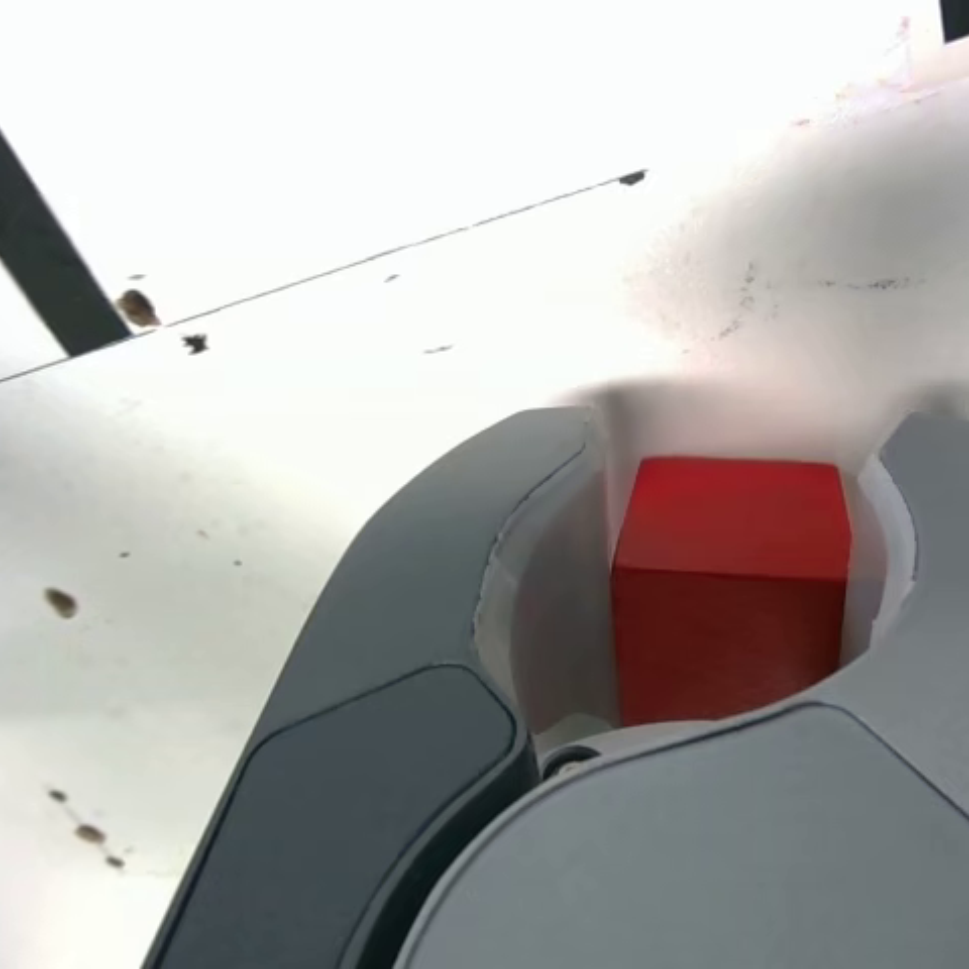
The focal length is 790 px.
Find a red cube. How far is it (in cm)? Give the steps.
Location: (731, 564)
Edges: (612, 591), (844, 591)
Apparent size = 844 - 612 = 232 px
Actual size ~ 3.7 cm
Distance = focal length * actual size / apparent size = 790 * 3.7 / 232 = 12.6 cm
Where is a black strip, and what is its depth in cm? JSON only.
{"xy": [9, 210], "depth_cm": 16.3}
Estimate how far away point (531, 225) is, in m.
0.145
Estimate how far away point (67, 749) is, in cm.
26.0
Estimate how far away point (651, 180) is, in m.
0.138
